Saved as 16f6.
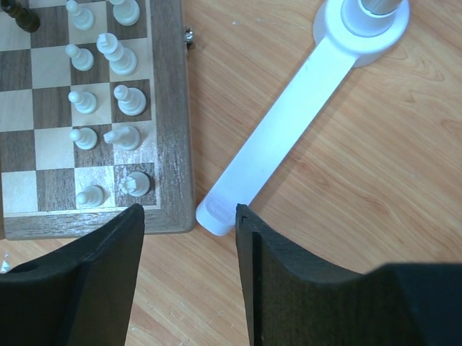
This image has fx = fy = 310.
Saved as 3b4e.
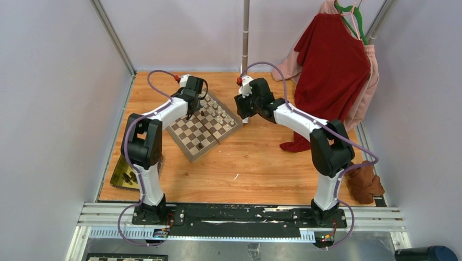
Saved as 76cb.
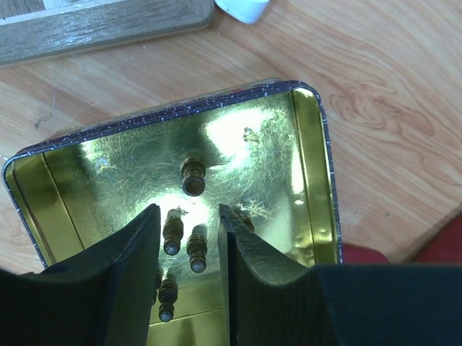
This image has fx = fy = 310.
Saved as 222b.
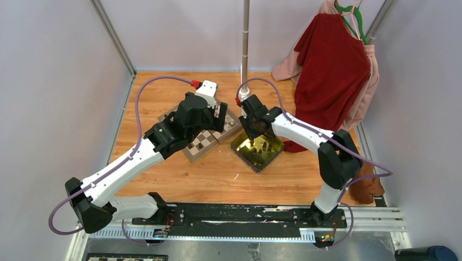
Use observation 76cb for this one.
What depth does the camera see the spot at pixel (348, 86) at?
~0.214 m
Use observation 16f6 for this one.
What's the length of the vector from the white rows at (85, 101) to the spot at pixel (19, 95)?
~0.058 m
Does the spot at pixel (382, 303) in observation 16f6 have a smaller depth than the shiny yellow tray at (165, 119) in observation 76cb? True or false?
true
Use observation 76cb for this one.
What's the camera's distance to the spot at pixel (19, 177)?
~0.155 m
